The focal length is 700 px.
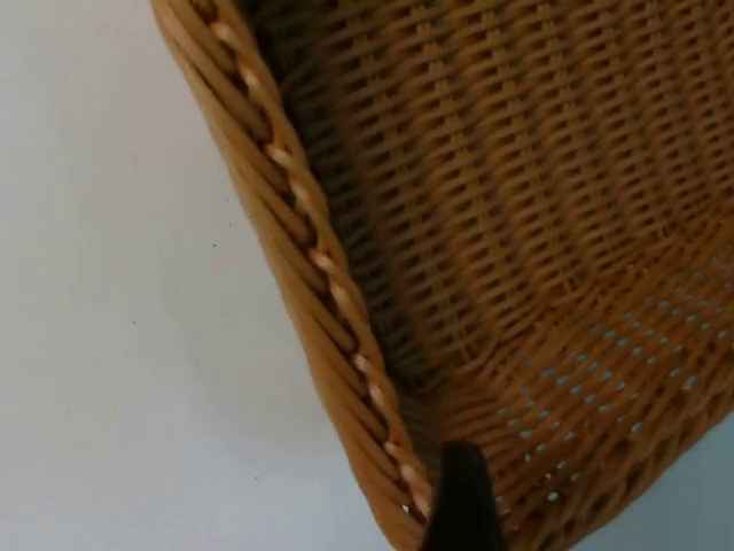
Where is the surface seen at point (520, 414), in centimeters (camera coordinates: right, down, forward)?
(4.4, 3.8, 21.0)

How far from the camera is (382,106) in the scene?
20.2 cm

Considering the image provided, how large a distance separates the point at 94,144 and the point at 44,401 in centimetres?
6.7

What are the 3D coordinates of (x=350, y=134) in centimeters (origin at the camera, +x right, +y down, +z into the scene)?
(-0.6, -4.3, 20.0)

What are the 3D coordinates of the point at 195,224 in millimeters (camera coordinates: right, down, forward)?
(-49, -18, 195)

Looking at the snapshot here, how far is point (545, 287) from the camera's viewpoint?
231 mm

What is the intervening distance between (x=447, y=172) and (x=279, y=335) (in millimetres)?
71

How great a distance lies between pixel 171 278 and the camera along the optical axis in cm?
19.2

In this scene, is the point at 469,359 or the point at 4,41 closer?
the point at 4,41

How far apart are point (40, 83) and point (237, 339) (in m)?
0.083

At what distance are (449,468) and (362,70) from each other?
0.130m

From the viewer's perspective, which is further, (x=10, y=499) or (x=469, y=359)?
(x=469, y=359)

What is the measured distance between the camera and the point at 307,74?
0.193 m

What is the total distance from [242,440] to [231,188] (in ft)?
0.235

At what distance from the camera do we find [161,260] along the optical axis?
0.627 ft

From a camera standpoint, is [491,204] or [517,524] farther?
[491,204]

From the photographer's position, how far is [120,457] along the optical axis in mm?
186

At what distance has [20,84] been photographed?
17.7 cm

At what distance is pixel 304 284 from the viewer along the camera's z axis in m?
0.150

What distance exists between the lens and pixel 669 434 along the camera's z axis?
0.183m

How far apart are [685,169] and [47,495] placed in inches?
8.82
